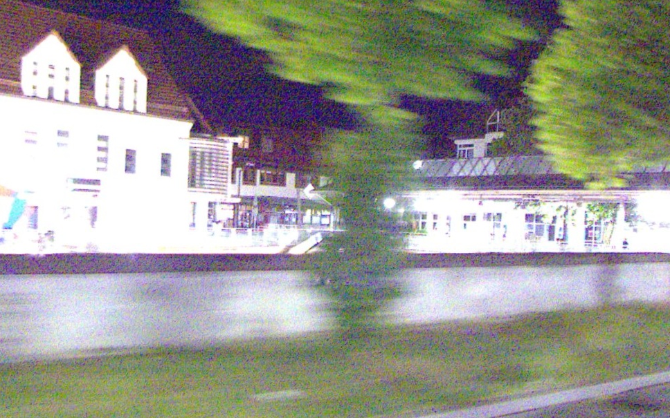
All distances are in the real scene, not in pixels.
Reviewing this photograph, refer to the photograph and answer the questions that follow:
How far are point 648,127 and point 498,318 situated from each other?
3.81m

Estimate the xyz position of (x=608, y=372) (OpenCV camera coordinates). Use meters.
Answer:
(2.66, 1.57, 7.12)

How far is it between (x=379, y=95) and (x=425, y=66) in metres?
0.71

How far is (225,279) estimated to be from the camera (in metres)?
7.39

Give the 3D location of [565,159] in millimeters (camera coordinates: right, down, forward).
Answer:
(3775, -782, 12033)

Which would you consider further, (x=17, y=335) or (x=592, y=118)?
(x=592, y=118)

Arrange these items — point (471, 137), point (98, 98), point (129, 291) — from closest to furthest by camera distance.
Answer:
point (129, 291), point (98, 98), point (471, 137)

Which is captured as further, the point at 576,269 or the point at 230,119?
the point at 230,119

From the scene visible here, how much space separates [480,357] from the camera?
724 cm

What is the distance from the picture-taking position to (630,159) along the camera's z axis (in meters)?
12.3

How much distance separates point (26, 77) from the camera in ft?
107

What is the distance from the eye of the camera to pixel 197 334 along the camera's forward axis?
717 centimetres

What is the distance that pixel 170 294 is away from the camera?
6.94 meters

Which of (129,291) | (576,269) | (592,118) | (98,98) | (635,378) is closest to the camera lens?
(129,291)

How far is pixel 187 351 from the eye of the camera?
22.6ft

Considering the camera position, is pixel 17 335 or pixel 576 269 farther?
pixel 576 269

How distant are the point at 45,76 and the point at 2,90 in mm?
2802

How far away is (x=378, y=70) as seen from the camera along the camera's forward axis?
6457 mm

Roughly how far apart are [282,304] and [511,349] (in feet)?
8.38

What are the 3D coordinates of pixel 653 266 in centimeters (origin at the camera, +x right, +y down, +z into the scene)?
(609, 108, 1412)

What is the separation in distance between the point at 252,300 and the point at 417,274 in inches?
105

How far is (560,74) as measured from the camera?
38.6ft

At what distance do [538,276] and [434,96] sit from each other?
17.9 feet
